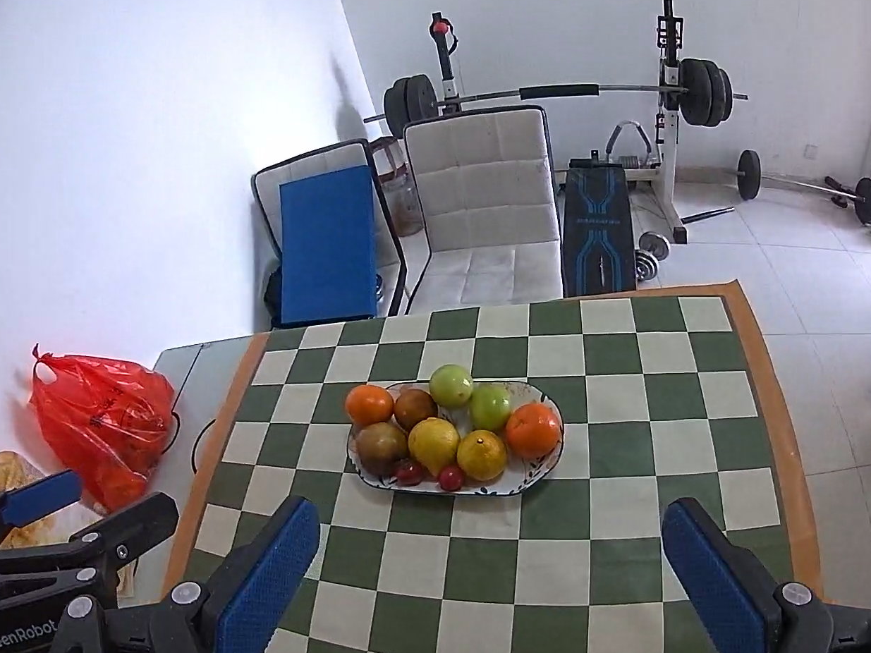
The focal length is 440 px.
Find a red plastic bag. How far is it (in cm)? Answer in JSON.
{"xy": [125, 406], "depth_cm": 55.0}
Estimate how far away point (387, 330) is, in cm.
69.0
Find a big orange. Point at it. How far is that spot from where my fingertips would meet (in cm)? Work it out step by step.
Where the fingertips would meet: pixel (492, 498), depth ≈ 12.9 cm
Big orange: pixel (533, 432), depth ≈ 47.4 cm
Ahead = object depth - fingertip depth = 47.4 - 12.9 = 34.5 cm
Right of the fingertips ≈ 4.8 cm
Down from the fingertips ≈ 2.3 cm
Total distance = √(ahead² + right² + down²) = √(34.5² + 4.8² + 2.3²) = 34.9 cm
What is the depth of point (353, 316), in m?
1.12
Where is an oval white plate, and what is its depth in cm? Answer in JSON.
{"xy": [521, 473], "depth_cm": 49.4}
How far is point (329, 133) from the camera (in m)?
1.53
